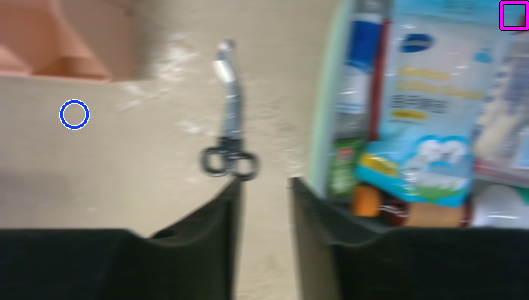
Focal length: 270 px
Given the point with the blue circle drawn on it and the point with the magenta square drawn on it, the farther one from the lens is the point with the blue circle drawn on it.
